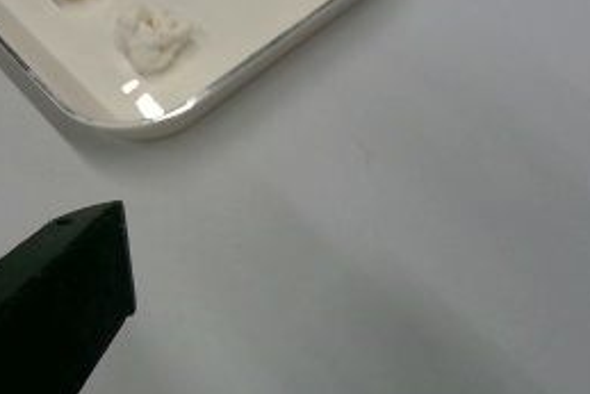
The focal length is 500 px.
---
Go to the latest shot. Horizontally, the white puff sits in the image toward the left.
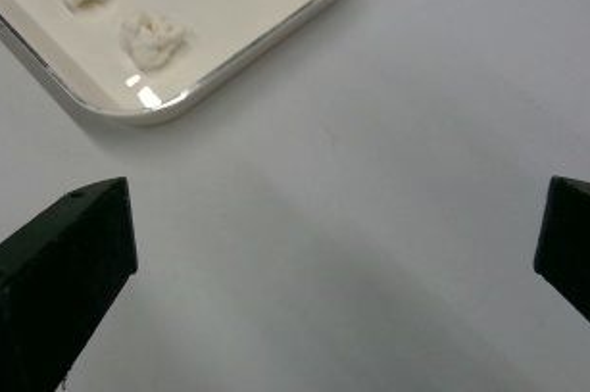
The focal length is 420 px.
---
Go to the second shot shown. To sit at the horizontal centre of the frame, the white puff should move right.
